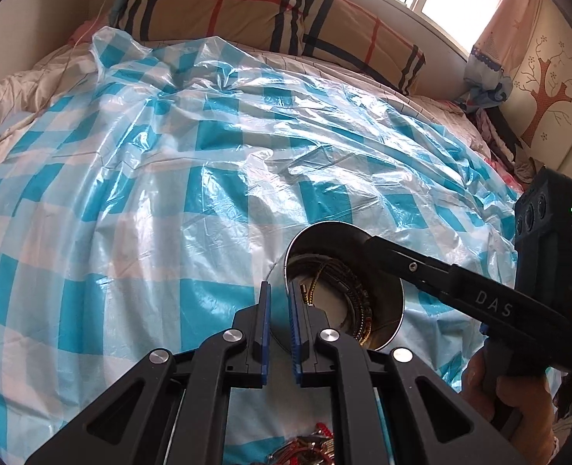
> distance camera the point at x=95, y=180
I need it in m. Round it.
0.17m.
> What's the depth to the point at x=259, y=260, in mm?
183mm.
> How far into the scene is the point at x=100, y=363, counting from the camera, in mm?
95mm.
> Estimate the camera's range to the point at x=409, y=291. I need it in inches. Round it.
9in.
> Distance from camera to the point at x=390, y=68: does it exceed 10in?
Yes.
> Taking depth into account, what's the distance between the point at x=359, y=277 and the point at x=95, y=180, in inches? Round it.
10in.
